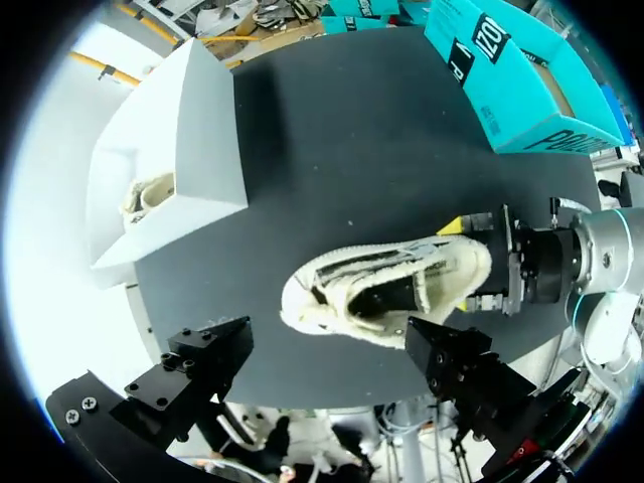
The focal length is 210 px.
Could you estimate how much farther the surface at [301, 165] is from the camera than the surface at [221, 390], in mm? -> 216
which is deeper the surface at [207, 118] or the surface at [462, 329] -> surface at [462, 329]
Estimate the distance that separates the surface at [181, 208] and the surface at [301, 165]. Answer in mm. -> 168
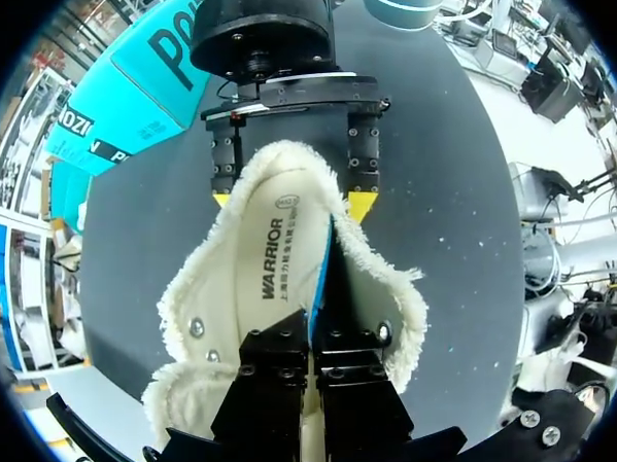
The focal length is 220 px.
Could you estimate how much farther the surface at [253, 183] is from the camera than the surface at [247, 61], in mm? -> 69
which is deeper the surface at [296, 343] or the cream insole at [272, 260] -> cream insole at [272, 260]
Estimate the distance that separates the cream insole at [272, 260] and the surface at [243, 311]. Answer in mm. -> 35
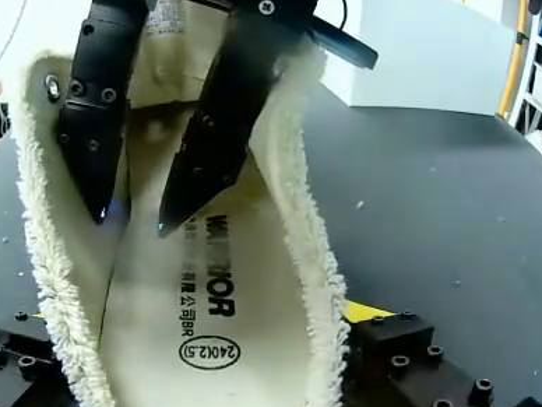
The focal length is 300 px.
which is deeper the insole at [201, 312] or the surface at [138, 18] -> insole at [201, 312]
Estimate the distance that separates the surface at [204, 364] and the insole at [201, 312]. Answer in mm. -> 19
